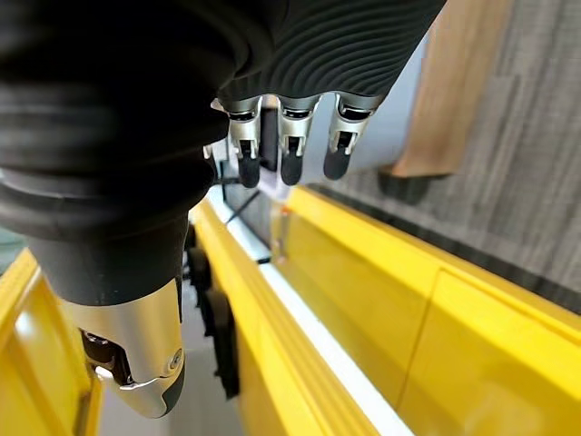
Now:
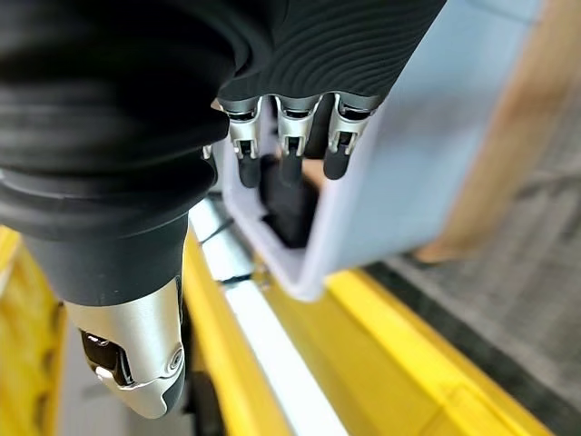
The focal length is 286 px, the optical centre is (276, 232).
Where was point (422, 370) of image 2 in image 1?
[408, 271]
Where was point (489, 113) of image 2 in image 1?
hidden
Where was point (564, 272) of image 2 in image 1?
[530, 160]
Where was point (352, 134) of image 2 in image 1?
on the gripper
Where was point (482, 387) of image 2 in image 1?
[458, 267]
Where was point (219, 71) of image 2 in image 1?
on the gripper
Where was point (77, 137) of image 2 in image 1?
on the gripper
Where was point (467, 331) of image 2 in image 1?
[460, 248]
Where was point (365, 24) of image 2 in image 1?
on the gripper
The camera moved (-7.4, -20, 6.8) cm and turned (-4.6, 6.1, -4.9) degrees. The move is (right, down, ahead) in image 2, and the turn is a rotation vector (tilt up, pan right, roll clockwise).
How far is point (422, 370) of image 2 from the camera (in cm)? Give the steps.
Match in image 1: (408, 271)
Lens distortion: small
With the camera's turn undone = (408, 271) rotated by (4.6, -6.1, 4.9) degrees = (369, 256)
Disparity in y = 256 − 370 = -114 px
Pixels from centre = 256 − 232 = 24 px
Depth = (focal length × move down − pixels from centre × move ahead) ÷ disparity = (286 × (-20) − 24 × 6.8) ÷ (-114) = (-5720 − 163.2) ÷ (-114) = -5883.2 ÷ (-114) = 51.6 cm
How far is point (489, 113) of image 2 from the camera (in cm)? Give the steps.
Match in image 1: hidden, so can't triangulate
Estimated depth ≈ 42.5 cm
